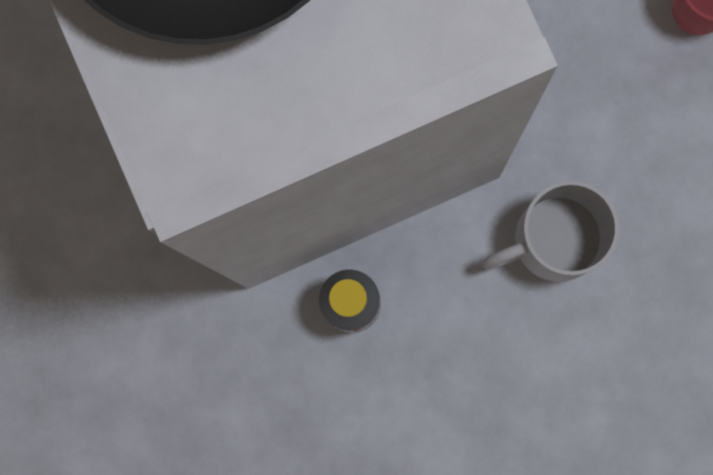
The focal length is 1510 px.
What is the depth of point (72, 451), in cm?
132.8
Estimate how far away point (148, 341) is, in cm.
133.5
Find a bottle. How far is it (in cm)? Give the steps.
Location: (350, 300)
Edges: (328, 278), (372, 323)
Size in the image = √((372 − 328)² + (323 − 278)²) = 63 px
Real size ≈ 5.2 cm
Distance = focal length × real size / size in the image = 1510 × 5.2 / 63 = 124.6 cm
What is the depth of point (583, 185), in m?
1.237
